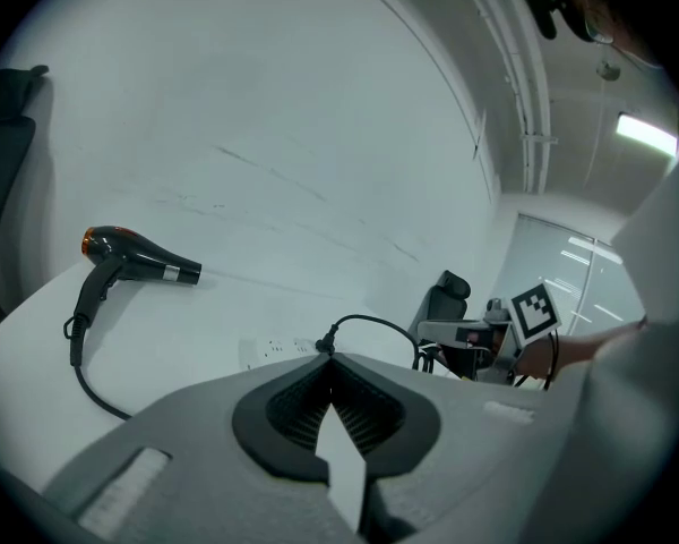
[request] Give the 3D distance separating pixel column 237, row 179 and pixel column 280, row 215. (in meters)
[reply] approximately 0.148 m
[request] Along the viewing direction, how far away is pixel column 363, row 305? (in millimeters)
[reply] approximately 753 mm
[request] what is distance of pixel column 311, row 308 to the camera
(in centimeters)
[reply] approximately 48.4 cm
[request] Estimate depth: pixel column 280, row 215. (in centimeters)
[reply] approximately 45.0 cm
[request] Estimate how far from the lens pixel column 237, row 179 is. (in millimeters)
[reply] approximately 355 mm
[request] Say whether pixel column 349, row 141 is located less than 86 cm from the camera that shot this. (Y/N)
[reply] Y
